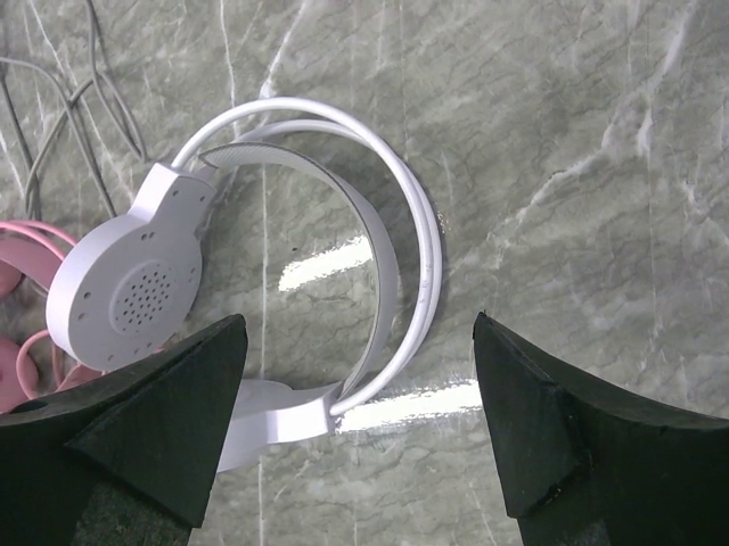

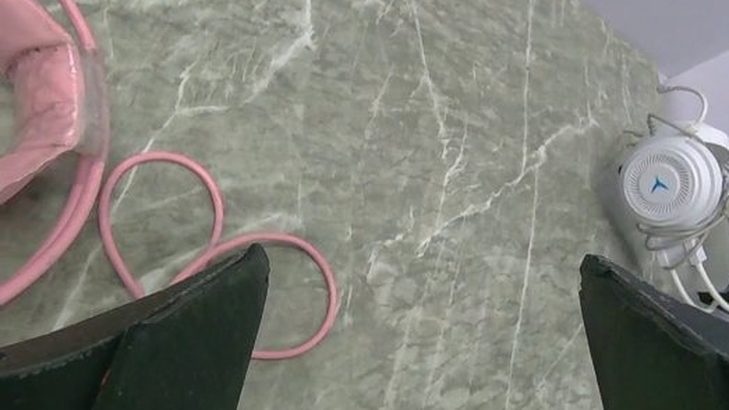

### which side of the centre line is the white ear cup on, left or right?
Right.

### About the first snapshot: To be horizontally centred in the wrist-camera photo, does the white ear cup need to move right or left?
Right.

